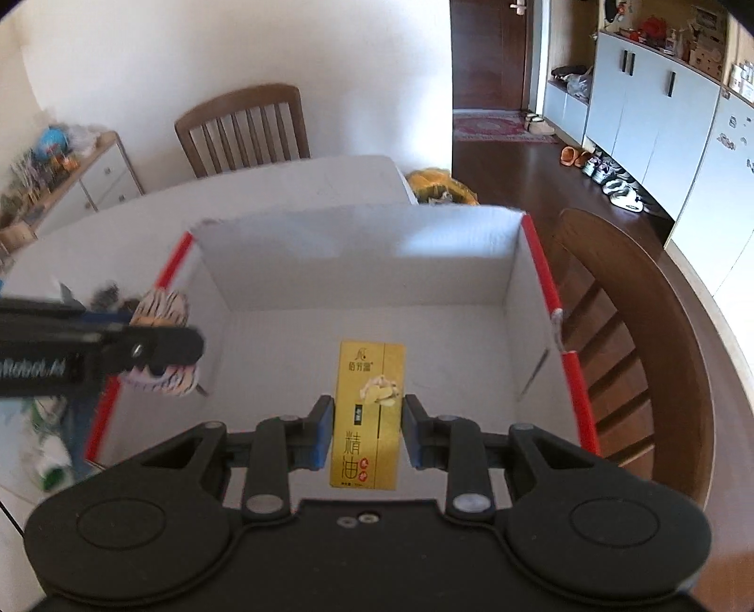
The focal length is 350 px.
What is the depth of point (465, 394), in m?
0.263
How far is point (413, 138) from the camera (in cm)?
115.5
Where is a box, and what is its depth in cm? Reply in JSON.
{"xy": [370, 368], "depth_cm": 14.6}
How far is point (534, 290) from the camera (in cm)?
21.2
